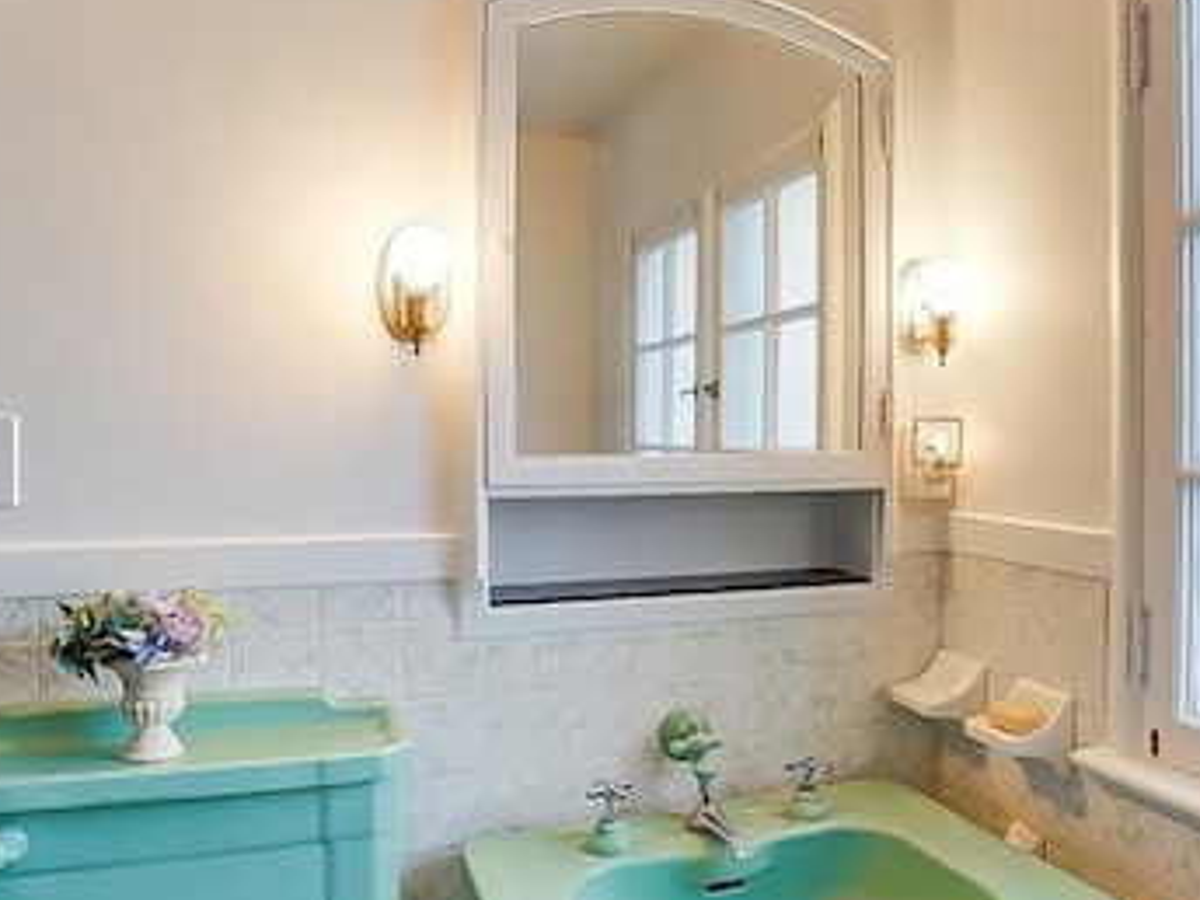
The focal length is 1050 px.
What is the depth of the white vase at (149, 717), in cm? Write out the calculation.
Edges: (153, 663), (153, 764)
True size: about 11.8 cm
Size in pixels = 764 - 663 = 101 px
Distance = focal length * true size / size in pixels = 1050 * 11.8 / 101 = 122.7 cm
